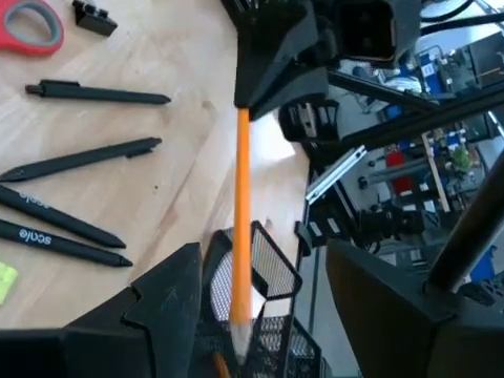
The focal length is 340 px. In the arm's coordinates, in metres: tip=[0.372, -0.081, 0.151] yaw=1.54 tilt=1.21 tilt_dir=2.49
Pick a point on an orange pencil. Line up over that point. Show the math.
Orange pencil: pixel (240, 303)
Spot straight below the gripper: (15, 304)
Offset right in the image ~ 0.012 m
Offset up in the image ~ -0.013 m
Image right, in the arm's axes = (cos(yaw), sin(yaw)) = (cos(1.54), sin(1.54)) = (0.031, 1.000)
Image up, in the arm's axes = (-sin(yaw), cos(yaw)) = (-1.000, 0.031)
Move = offset right * image right + offset up * image up = 0.012 * (0.031, 1.000) + (-0.013) * (-1.000, 0.031) = (0.013, 0.012) m
New position = tip + move = (0.372, -0.081) + (0.013, 0.012) = (0.385, -0.069) m
Distance to move = sqrt(0.013**2 + 0.012**2) = 0.018 m
Lined up to begin with (within 0.02 m)? 0.018 < 0.02, so yes
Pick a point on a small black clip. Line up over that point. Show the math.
Small black clip: pixel (93, 20)
Spot straight below the gripper: (15, 304)
Offset right in the image ~ -0.012 m, ignoring height (the point only appears right of the landing spot because of the viewpoint)
Offset up in the image ~ 0.222 m
Image right, in the arm's axes = (cos(yaw), sin(yaw)) = (cos(1.54), sin(1.54)) = (0.031, 1.000)
Image up, in the arm's axes = (-sin(yaw), cos(yaw)) = (-1.000, 0.031)
Move = offset right * image right + offset up * image up = -0.012 * (0.031, 1.000) + 0.222 * (-1.000, 0.031) = (-0.222, -0.005) m
New position = tip + move = (0.372, -0.081) + (-0.222, -0.005) = (0.150, -0.086) m
Distance to move = sqrt((-0.222)**2 + (-0.005)**2) = 0.222 m
Lined up to begin with (within 0.02 m)? 0.222 >= 0.02, so no
